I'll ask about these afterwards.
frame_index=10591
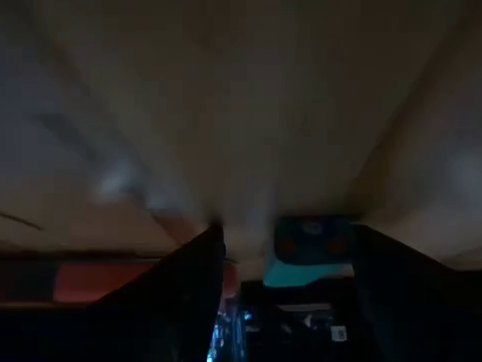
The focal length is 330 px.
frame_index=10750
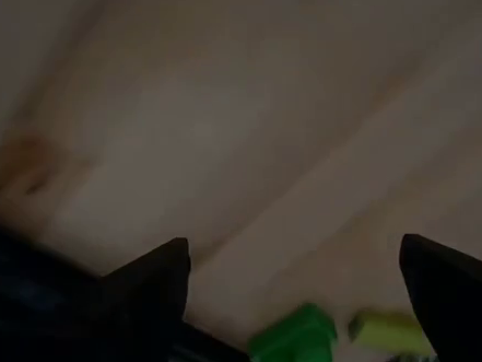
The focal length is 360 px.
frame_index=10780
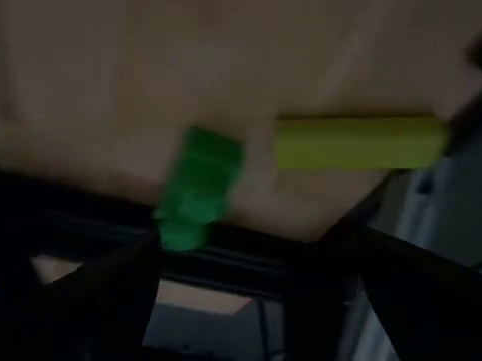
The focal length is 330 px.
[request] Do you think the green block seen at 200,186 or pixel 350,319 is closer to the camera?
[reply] Pretty sure it's the green block seen at 200,186.
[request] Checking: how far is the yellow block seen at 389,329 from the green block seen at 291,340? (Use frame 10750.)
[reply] About 8.3 cm apart.
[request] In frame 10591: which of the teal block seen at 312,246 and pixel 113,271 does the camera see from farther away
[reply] I think pixel 113,271.
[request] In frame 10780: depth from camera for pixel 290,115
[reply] Approximately 15.9 cm.
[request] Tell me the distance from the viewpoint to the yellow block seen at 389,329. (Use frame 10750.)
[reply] Close to 26.7 cm.
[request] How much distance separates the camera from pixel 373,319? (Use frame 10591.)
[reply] Looks like 8.9 cm.
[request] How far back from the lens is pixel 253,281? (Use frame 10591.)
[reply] 27.2 cm.
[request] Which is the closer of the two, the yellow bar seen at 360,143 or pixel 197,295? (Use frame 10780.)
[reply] The yellow bar seen at 360,143 is the nearer one.
